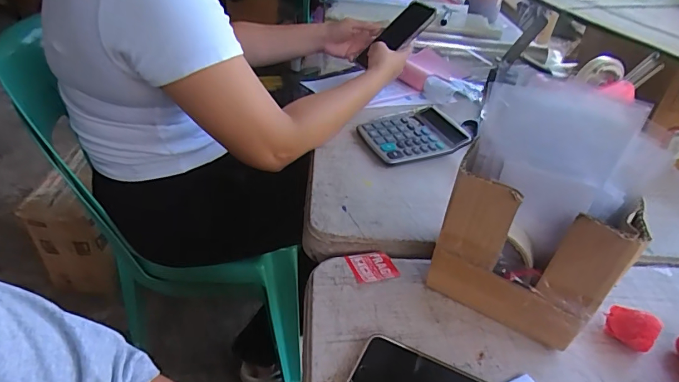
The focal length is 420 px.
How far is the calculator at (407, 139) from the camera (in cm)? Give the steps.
Edge pixels: (368, 146), (459, 124)
True size ≈ 14.9 cm
Size in pixels = √((459 − 368)² + (146 − 124)²) = 94 px
Distance from the camera = focal length × true size ÷ size in pixels = 420 × 14.9 ÷ 94 = 66.6 cm
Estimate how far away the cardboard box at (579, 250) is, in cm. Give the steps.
Edge pixels: (455, 178), (648, 245)
True size ≈ 18.8 cm
Size in pixels = √((648 − 455)² + (245 − 178)²) = 204 px
Distance from the camera = focal length × true size ÷ size in pixels = 420 × 18.8 ÷ 204 = 38.7 cm
